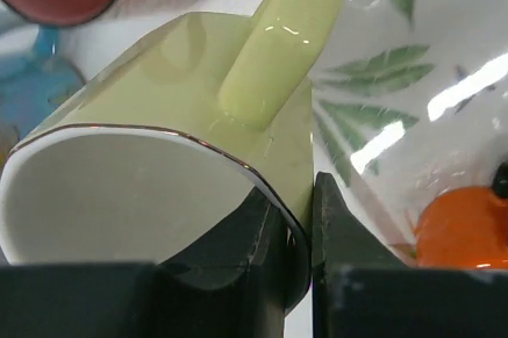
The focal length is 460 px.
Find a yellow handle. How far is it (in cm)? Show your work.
Pixel: (293, 20)
Edges: (252, 27), (311, 64)
Span in pixels = √((311 - 252)² + (64 - 27)²) = 70 px
Physical span ≈ 1.6 cm
Distance = focal length × physical span / span in pixels = 460 × 1.6 / 70 = 10.5 cm
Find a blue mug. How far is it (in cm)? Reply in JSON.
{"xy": [1, 95], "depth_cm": 28.6}
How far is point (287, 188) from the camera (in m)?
0.11
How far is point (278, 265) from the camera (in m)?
0.08
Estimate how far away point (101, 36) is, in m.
0.35
